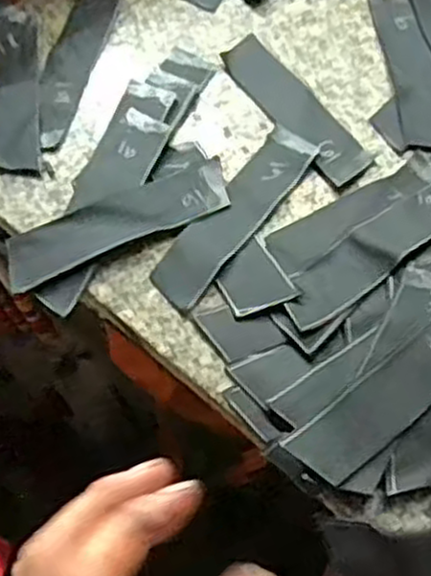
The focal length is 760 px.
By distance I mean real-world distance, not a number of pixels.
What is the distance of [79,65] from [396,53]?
183mm

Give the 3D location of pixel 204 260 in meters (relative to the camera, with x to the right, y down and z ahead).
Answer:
(-0.005, -0.013, 0.382)

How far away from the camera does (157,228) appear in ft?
1.29

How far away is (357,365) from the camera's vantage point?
0.34 m

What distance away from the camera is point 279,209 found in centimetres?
39.6

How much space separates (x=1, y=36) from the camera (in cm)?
46.7

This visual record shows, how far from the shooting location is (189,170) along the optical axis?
40.5 centimetres

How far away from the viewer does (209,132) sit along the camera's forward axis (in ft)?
1.39

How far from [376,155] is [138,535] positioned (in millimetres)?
265

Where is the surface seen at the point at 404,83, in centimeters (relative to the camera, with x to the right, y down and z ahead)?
(10.6, -11.2, 42.7)

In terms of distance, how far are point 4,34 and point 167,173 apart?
14.7cm

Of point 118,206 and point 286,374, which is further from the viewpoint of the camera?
point 118,206

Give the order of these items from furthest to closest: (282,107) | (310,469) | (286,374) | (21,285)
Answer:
(282,107) → (21,285) → (286,374) → (310,469)

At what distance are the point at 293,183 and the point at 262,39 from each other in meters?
0.11

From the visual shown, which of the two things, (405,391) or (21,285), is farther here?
(21,285)

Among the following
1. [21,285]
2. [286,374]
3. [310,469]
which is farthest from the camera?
[21,285]

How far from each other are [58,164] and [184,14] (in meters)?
0.13

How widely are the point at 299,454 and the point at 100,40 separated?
28.2cm

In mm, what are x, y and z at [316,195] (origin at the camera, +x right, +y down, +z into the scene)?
(53, -47, 399)

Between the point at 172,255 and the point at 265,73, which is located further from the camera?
the point at 265,73

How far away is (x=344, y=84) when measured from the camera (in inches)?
17.12

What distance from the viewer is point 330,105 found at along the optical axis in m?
0.43

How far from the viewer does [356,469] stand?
317 mm
